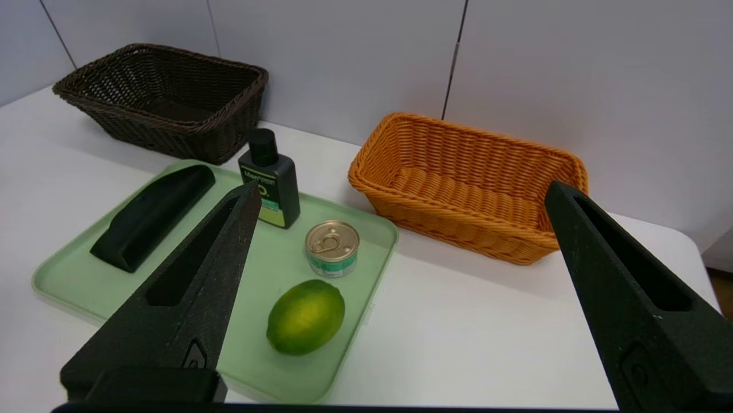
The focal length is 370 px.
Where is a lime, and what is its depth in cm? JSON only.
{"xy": [306, 314], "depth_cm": 35.2}
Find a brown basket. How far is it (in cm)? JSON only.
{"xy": [172, 98], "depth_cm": 71.8}
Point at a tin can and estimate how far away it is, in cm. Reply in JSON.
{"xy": [332, 238], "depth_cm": 45.6}
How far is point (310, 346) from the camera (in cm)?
35.6
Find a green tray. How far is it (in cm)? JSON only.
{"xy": [80, 281], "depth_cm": 43.0}
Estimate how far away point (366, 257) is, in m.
0.484
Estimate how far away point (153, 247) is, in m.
0.467
